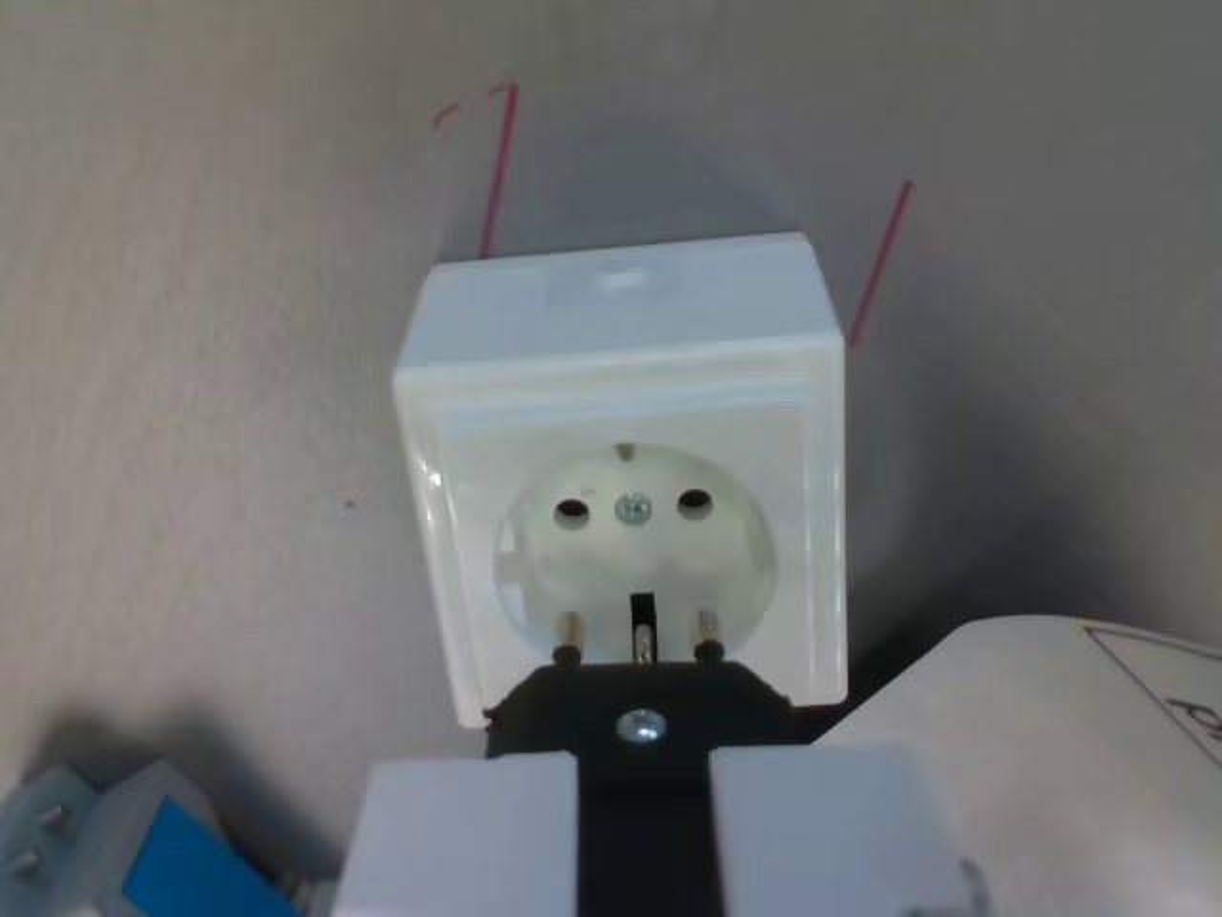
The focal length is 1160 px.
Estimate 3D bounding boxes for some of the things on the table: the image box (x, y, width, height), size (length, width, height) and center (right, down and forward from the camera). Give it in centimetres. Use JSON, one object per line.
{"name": "white power socket", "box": [395, 233, 453, 495], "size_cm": [5.8, 5.8, 5.1], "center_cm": [0.4, 0.0, 18.3]}

